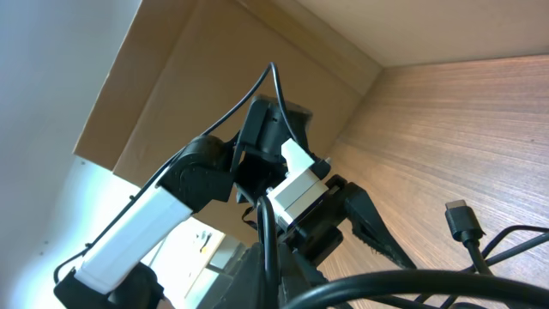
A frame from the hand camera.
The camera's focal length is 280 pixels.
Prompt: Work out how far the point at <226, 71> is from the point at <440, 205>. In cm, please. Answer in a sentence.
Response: The distance from the point at <226, 71> to the point at <440, 205> is 68.2 cm.

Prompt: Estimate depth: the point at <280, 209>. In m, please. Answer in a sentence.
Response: In camera coordinates, the point at <280, 209> has a depth of 0.200 m.

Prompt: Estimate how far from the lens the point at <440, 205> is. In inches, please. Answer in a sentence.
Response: From where the picture was taken, the point at <440, 205> is about 18.4 in away.

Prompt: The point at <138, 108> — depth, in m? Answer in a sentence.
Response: In this image, the depth of the point at <138, 108> is roughly 0.892 m.

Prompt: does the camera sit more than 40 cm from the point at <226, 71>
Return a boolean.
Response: True

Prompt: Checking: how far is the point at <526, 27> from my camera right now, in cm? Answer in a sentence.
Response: The range from the camera to the point at <526, 27> is 42.3 cm.

